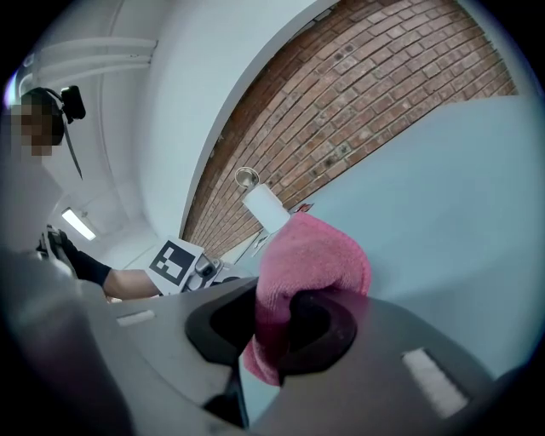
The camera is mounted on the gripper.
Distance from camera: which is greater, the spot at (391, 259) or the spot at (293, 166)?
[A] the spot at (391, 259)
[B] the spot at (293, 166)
[B]
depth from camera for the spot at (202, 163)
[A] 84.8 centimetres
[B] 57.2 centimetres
[A]
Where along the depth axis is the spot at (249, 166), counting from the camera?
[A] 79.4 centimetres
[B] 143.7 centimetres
[A]
